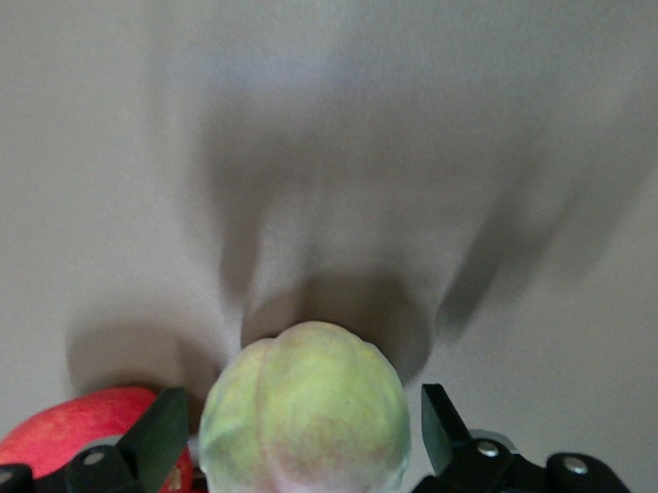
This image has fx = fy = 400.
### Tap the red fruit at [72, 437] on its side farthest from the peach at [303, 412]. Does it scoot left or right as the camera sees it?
right

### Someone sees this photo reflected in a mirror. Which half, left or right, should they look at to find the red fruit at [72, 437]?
right

